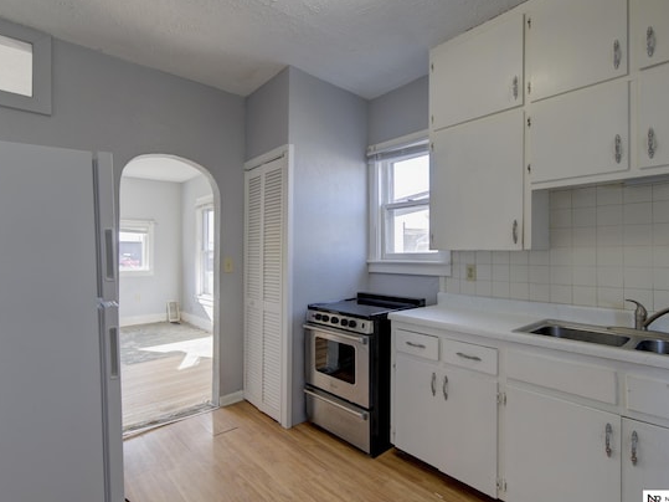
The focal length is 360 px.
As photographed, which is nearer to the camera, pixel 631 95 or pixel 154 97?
pixel 631 95

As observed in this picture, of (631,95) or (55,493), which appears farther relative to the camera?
(631,95)

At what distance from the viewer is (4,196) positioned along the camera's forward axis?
3.98ft

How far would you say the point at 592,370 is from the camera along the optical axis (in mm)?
1617

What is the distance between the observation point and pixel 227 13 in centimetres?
211

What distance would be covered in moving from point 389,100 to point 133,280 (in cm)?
524

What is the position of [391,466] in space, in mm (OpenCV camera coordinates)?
(349, 1332, 2282)

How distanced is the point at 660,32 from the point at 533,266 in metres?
1.28

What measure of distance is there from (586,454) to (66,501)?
6.94 ft

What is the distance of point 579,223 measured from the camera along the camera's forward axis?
218cm

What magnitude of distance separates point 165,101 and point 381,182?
1.90m

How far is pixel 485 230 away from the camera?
223cm

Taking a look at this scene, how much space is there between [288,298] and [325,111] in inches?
61.2

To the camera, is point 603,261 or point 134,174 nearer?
point 603,261

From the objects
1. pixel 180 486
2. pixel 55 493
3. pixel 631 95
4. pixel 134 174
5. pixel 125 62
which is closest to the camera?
pixel 55 493

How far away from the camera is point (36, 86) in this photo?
2.21 meters

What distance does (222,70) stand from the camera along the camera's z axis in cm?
279

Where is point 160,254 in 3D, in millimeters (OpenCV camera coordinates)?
(-3155, 53, 6441)

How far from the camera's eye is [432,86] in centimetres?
246

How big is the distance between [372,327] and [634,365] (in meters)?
1.29

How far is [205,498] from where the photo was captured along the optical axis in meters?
1.97

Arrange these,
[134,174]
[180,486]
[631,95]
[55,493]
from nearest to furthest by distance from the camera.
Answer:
[55,493]
[631,95]
[180,486]
[134,174]

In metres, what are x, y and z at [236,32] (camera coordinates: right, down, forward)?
(-0.64, -1.41, 2.30)
